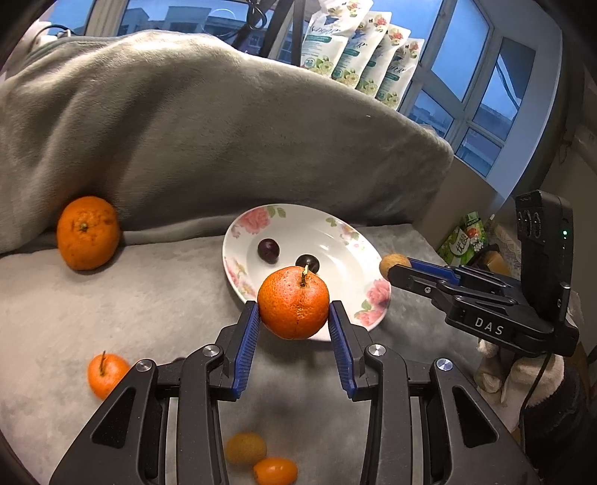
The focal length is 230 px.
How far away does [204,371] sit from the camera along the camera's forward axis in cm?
6.4

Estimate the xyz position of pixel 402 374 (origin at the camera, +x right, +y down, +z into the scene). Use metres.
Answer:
(0.035, 0.041, 0.060)

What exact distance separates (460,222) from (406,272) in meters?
0.666

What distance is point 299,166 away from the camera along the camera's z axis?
0.804 ft

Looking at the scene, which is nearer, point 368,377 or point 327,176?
point 368,377

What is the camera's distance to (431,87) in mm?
1017

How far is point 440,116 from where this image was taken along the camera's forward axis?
4.167 feet

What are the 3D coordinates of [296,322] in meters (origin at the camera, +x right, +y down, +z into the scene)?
(0.001, 0.036, 0.105)

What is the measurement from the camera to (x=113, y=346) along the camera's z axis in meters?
0.124

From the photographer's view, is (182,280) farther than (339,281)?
No

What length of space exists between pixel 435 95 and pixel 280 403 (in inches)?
69.95

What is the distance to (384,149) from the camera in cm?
27.7

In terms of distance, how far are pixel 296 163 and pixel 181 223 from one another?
14.5cm

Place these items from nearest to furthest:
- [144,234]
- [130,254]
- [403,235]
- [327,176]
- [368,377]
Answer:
[368,377] → [130,254] → [144,234] → [327,176] → [403,235]

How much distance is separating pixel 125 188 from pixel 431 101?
176.9 centimetres

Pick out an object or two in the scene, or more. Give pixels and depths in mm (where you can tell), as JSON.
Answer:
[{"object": "stemmed orange mandarin", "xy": [293, 303], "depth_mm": 106}, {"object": "large orange", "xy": [87, 233]}, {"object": "white floral-edged plate", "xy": [337, 239], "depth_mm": 283}]

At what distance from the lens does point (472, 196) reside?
1.765 ft

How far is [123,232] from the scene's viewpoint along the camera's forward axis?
7.83 inches
